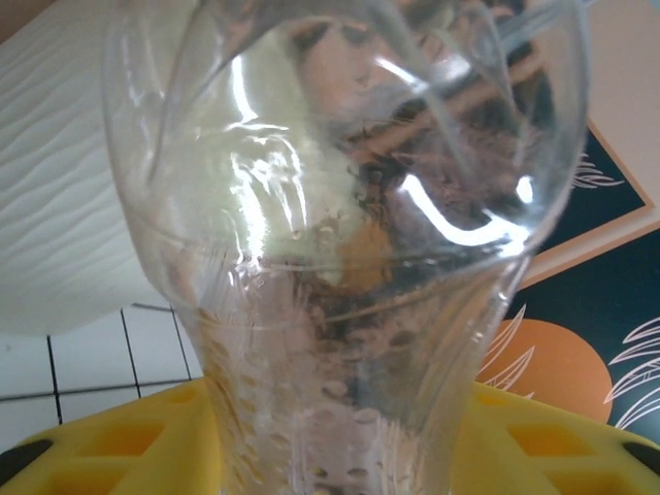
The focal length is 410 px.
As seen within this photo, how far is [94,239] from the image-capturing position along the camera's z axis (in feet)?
0.911

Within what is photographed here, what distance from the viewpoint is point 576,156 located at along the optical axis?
71.5 cm

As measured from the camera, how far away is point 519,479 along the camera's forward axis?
0.057 meters

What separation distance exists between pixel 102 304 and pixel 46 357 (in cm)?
7.9

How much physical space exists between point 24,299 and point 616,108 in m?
0.891

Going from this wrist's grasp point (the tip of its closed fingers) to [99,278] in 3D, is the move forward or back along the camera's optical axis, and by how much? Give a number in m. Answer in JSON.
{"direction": "forward", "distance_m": 0.211}

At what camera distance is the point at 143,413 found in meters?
0.073

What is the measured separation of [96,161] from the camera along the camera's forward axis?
0.826 feet

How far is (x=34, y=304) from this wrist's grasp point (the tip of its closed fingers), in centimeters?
31.6

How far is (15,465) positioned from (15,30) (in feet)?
1.060

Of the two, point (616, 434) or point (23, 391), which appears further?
point (23, 391)

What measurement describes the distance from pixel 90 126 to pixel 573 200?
729mm

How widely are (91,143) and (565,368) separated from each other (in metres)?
0.712

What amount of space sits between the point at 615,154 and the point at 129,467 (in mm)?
851

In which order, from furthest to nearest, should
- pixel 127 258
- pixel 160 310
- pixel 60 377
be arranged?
pixel 160 310
pixel 60 377
pixel 127 258

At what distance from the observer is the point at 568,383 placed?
646 millimetres

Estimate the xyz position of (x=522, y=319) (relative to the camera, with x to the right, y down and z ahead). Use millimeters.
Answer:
(328, 117, 686)

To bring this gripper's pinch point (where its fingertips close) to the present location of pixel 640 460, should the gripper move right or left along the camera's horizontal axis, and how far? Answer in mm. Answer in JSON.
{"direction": "right", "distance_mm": 44}

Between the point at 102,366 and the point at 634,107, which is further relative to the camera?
the point at 634,107

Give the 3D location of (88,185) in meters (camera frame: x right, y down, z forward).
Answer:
(-0.153, -0.041, 0.258)

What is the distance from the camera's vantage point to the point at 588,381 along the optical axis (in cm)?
63.9

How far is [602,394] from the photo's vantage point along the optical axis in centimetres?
63.0

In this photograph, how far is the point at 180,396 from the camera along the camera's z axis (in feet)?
0.268

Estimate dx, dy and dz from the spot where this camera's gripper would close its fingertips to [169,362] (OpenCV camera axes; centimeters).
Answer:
(-20.3, 10.9, 42.3)

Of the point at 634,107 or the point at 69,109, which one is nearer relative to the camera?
the point at 69,109

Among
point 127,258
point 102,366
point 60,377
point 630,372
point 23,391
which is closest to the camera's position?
point 127,258

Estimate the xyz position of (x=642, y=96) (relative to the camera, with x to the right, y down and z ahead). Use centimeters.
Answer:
(54.9, -26.7, 70.4)
